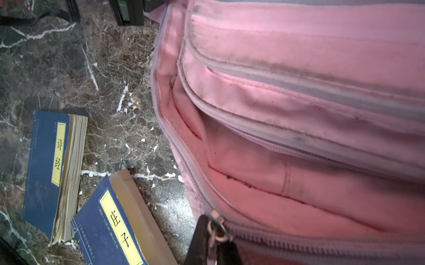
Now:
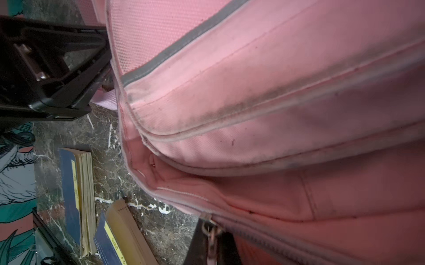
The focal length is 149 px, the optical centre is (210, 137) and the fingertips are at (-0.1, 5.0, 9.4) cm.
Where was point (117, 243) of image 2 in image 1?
[122, 215]
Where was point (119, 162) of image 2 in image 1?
[130, 128]
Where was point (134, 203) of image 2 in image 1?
[144, 174]
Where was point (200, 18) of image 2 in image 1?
out of view
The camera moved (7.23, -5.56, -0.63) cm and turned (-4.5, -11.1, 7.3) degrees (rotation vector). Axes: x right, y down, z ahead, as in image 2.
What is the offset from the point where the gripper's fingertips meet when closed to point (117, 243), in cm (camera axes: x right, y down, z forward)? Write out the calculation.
Match in image 1: (122, 215)
Lens distortion: small
Corrected for the turn = (122, 215) rotated by (4.5, 11.1, -7.3) degrees = (168, 203)
Parallax in x = 168 - 117 = 51 px
Pixels from centre = 168 - 210 = -42 px
Depth = (focal length × move right - pixels from centre × move ahead) / parallax = (149 × 7.23 - (-42) × (-0.63)) / 51 = (1077.27 - 26.46) / 51 = 1050.81 / 51 = 20.6 cm
Right of the camera ≈ -12.9 cm
Down from the camera ≈ 13.7 cm
Offset = (right, down, depth) - fingertips = (-12.9, 13.7, 20.6) - (-0.1, 5.0, 9.4) = (-12.8, 8.7, 11.2) cm
Between the fingers? no
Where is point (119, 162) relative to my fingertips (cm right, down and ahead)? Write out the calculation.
Match in image 1: (130, 128)
Lens distortion: small
Corrected for the turn = (130, 128) rotated by (4.5, 11.1, -7.3) degrees = (163, 125)
Parallax in x = 163 - 119 = 44 px
Pixels from centre = 163 - 210 = -47 px
Depth = (focal length × move right - pixels from centre × move ahead) / parallax = (149 × 7.23 - (-47) × (-0.63)) / 44 = (1077.27 - 29.61) / 44 = 1047.66 / 44 = 23.8 cm
Right of the camera ≈ -14.5 cm
Down from the camera ≈ 3.8 cm
Offset = (right, down, depth) - fingertips = (-14.5, 3.8, 23.8) - (-0.1, 5.0, 9.4) = (-14.4, -1.2, 14.4) cm
Between the fingers? no
